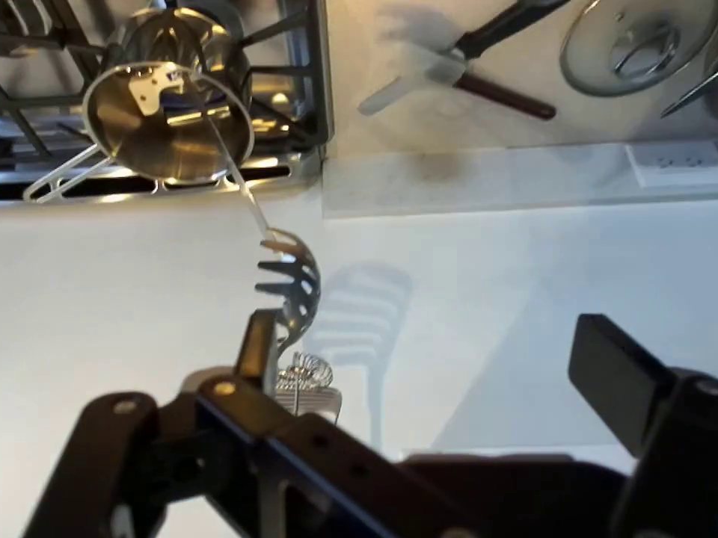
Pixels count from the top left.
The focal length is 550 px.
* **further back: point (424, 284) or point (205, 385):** point (424, 284)
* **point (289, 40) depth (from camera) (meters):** 0.62
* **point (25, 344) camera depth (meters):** 0.68
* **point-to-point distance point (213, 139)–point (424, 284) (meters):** 0.32
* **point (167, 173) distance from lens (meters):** 0.62
